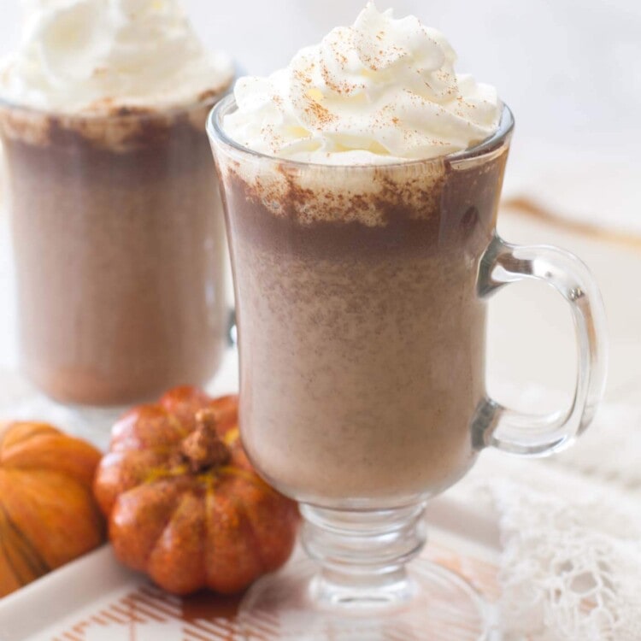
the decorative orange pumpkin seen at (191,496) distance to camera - 474 mm
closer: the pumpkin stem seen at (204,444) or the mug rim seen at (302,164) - the mug rim
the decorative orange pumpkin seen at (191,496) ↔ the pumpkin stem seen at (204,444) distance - 15 mm
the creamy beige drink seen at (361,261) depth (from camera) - 414 mm
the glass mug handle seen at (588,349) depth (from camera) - 432 mm
